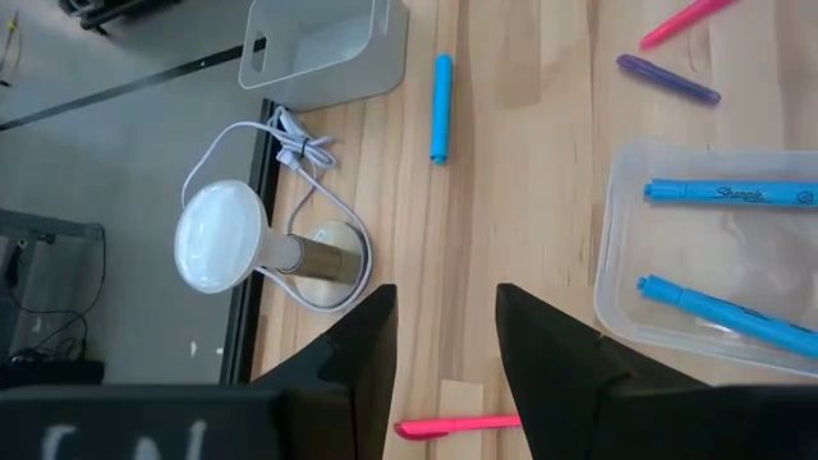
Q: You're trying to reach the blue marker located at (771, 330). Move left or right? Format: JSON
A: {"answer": "right"}
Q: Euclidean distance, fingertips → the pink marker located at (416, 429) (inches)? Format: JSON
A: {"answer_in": 12.4}
